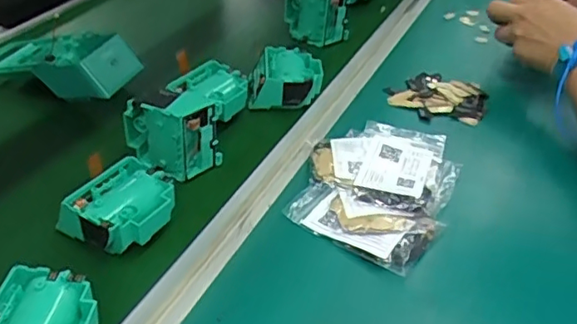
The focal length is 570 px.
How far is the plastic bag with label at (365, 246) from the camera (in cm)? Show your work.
Opposite edges: (286, 204), (427, 250)
Real size: about 12.7 cm
Apparent size = sqrt((427 - 286)^2 + (250 - 204)^2) = 148 px
Distance = focal length * real size / apparent size = 570 * 12.7 / 148 = 48.9 cm
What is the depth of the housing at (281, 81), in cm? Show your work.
Opposite edges: (250, 77), (323, 77)
Real size: about 8.0 cm
Apparent size = 323 - 250 = 73 px
Distance = focal length * real size / apparent size = 570 * 8.0 / 73 = 62.5 cm
